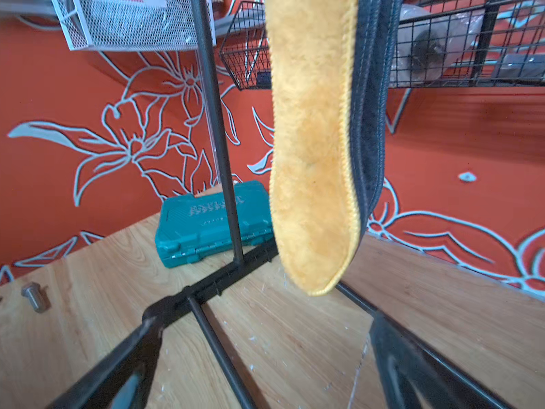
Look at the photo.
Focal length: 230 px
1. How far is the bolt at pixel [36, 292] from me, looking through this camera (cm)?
37.4
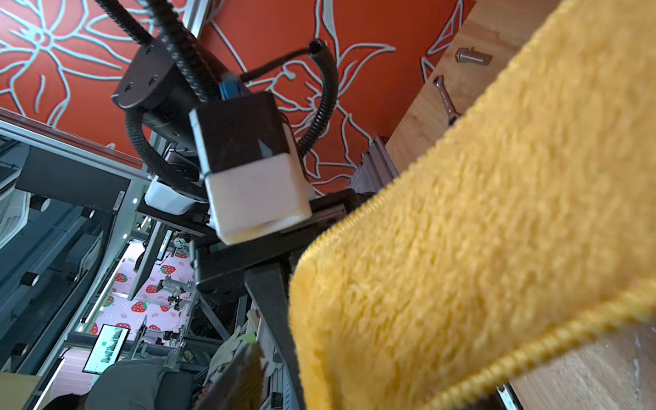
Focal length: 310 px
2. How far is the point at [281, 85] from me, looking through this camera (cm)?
62.2
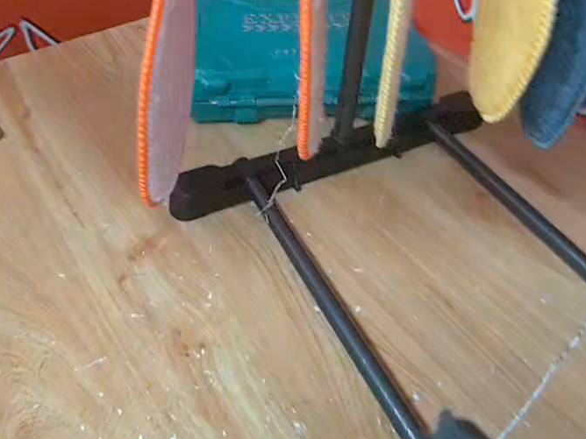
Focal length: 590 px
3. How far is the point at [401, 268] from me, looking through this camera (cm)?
46.5
